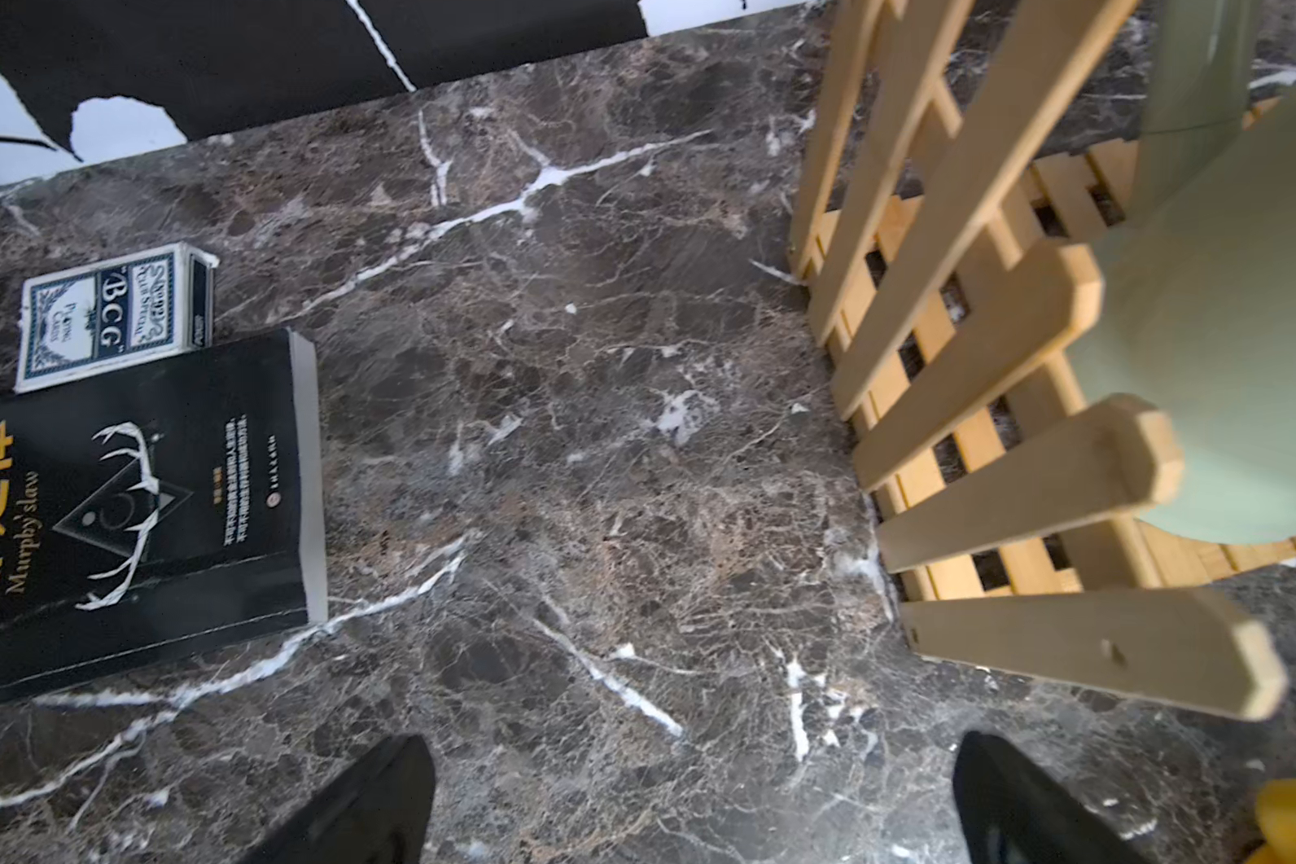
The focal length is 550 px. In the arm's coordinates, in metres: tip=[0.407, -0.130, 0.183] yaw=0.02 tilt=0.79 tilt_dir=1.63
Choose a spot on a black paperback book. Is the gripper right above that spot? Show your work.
Black paperback book: pixel (125, 509)
Spot straight below the gripper: (706, 687)
Gap right in the picture: about -0.286 m
Gap up in the picture: about 0.079 m
Picture right, in the arm's axes = (cos(yaw), sin(yaw)) = (cos(0.02), sin(0.02)) = (1.000, 0.020)
Picture up, in the arm's axes = (-sin(yaw), cos(yaw)) = (-0.020, 1.000)
Move = gap right * picture right + gap up * picture up = -0.286 * (1.000, 0.020) + 0.079 * (-0.020, 1.000) = (-0.288, 0.073) m
New position = tip + move = (0.407, -0.130) + (-0.288, 0.073) = (0.119, -0.057) m
Length of the move = sqrt((-0.288)^2 + 0.073^2) = 0.297 m
Lined up (within 0.02 m)? 0.297 >= 0.02, so no
